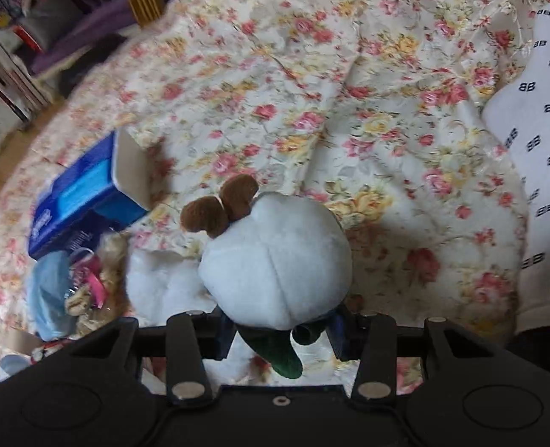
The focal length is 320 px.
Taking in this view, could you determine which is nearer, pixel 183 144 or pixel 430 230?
pixel 430 230

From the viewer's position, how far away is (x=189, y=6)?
40.9 centimetres

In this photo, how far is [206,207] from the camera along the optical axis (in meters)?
0.099

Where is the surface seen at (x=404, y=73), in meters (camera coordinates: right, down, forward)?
(0.140, -0.163, 0.295)

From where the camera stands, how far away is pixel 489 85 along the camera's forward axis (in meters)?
0.238

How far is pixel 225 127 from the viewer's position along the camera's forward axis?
1.005 feet

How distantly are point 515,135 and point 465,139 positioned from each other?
0.048 m

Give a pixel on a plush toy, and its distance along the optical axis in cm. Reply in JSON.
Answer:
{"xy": [279, 257], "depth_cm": 9.4}

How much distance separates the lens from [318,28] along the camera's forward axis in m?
0.355

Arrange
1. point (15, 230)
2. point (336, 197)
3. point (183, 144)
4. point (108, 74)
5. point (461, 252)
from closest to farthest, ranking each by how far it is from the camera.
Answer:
point (461, 252) < point (336, 197) < point (183, 144) < point (15, 230) < point (108, 74)

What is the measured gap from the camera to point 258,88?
1.057ft

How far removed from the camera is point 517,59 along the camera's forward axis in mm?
235

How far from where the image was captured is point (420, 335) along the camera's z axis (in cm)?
8.5

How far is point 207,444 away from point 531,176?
0.841ft

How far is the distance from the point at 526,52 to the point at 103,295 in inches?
19.22

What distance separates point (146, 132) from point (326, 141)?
0.763 ft

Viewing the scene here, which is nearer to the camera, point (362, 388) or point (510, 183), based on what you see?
point (362, 388)

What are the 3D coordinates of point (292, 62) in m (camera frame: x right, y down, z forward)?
(0.019, -0.190, 0.341)
